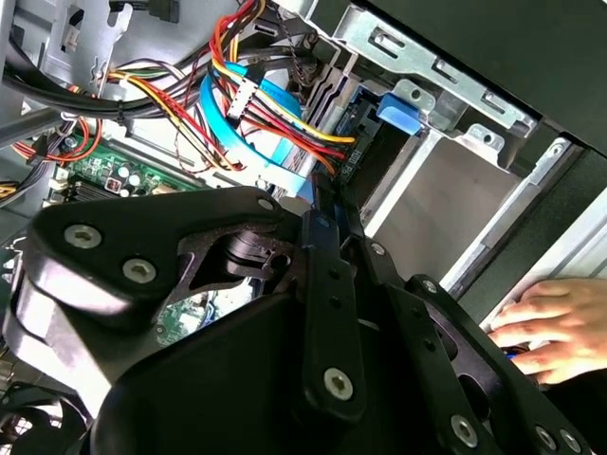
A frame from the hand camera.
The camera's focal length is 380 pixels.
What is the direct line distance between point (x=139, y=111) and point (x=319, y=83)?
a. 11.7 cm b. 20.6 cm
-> a
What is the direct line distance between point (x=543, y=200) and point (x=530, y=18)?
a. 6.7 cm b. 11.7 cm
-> a
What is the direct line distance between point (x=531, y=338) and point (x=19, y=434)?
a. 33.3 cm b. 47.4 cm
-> b
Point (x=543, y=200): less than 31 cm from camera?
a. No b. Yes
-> b
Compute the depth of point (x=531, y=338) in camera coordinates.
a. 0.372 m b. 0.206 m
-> a
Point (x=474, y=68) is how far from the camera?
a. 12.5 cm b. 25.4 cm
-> a
